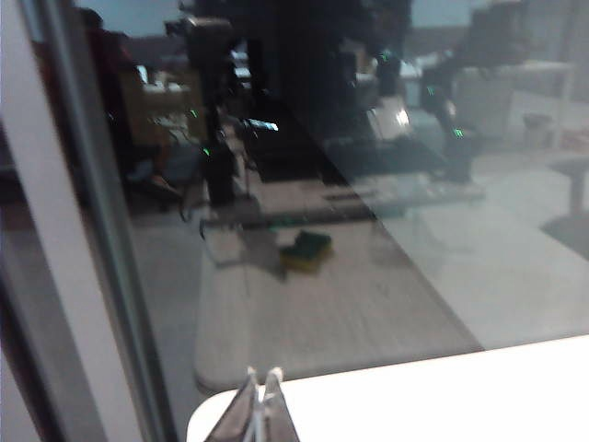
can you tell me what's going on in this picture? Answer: a gripper is over a white surface in front of a dark glass pane, which reflects a table, some equipment and a room behind.
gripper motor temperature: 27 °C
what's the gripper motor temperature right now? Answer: 27 °c
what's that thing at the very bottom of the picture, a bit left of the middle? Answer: it's the tip of the robot's gripper, with two pointed fingers.
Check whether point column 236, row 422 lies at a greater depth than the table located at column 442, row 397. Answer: no
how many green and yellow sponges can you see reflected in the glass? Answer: just one
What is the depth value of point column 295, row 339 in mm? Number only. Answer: 598
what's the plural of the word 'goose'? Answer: geese
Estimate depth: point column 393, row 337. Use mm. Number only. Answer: 597
